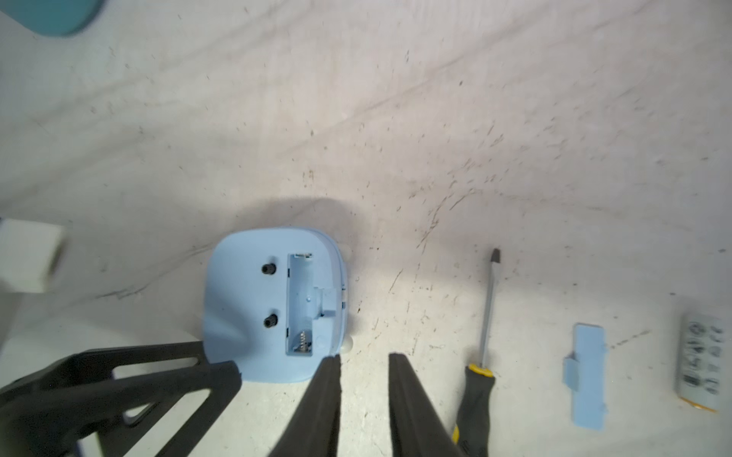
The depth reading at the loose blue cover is 6.4 inches.
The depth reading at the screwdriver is 6.8 inches.
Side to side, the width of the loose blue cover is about 1.0 inches.
